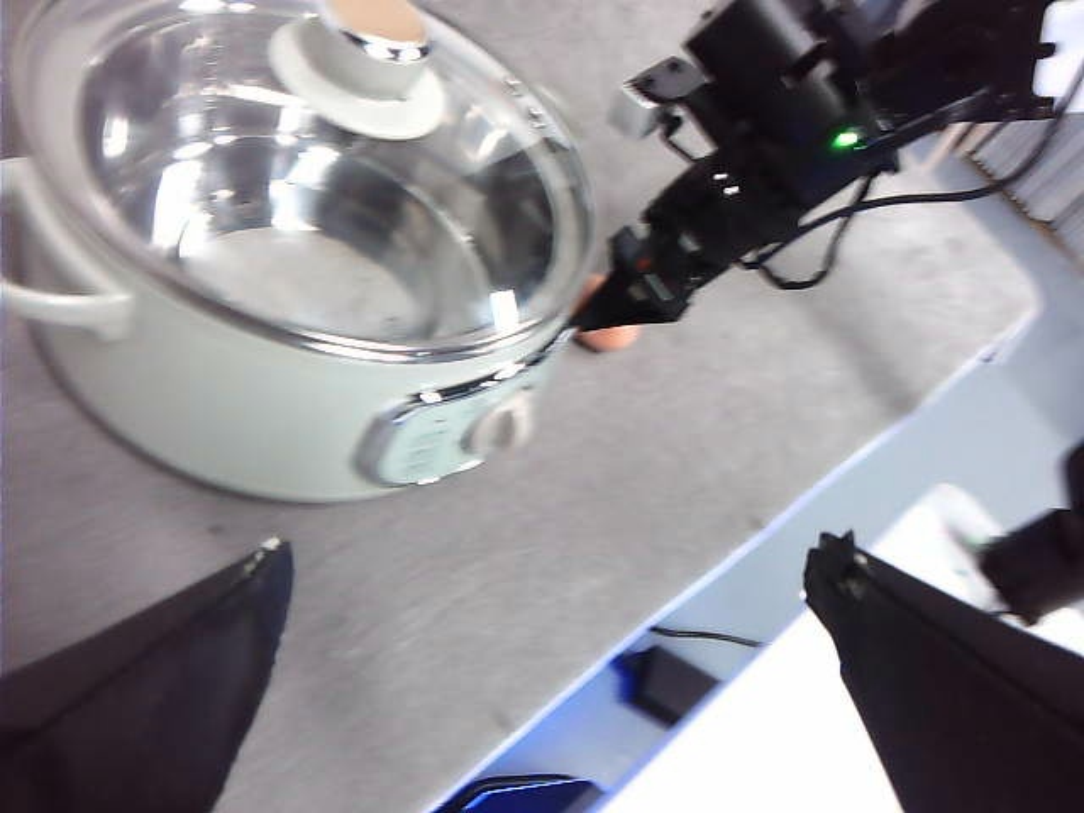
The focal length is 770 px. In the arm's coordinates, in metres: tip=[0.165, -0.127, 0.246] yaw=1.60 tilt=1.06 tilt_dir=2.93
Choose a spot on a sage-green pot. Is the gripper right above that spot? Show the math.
Sage-green pot: at (256, 425)
Where the gripper would land: below the picture
Offset right in the picture ≈ -0.061 m
Offset up in the picture ≈ 0.123 m
Picture right, in the arm's axes = (cos(yaw), sin(yaw)) = (cos(1.60), sin(1.60)) = (-0.029, 1.000)
Picture up, in the arm's axes = (-sin(yaw), cos(yaw)) = (-1.000, -0.029)
Move = offset right · picture right + offset up · picture up = -0.061 · (-0.029, 1.000) + 0.123 · (-1.000, -0.029) = (-0.121, -0.065) m
New position = tip + move = (0.165, -0.127) + (-0.121, -0.065) = (0.044, -0.192) m
Distance to move = √((-0.121)² + (-0.065)²) = 0.137 m
Lined up (within 0.02 m)? 0.137 ≥ 0.02, so no
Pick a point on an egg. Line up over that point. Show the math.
Egg: at (608, 332)
Where the gripper would land: below the picture
Offset right in the picture ≈ 0.133 m
Offset up in the picture ≈ 0.293 m
Picture right, in the arm's axes = (cos(yaw), sin(yaw)) = (cos(1.60), sin(1.60)) = (-0.029, 1.000)
Picture up, in the arm's axes = (-sin(yaw), cos(yaw)) = (-1.000, -0.029)
Move = offset right · picture right + offset up · picture up = 0.133 · (-0.029, 1.000) + 0.293 · (-1.000, -0.029) = (-0.297, 0.125) m
New position = tip + move = (0.165, -0.127) + (-0.297, 0.125) = (-0.132, -0.002) m
Distance to move = √((-0.297)² + 0.125²) = 0.322 m
Lined up before the move (within 0.02 m)? 0.322 ≥ 0.02, so no
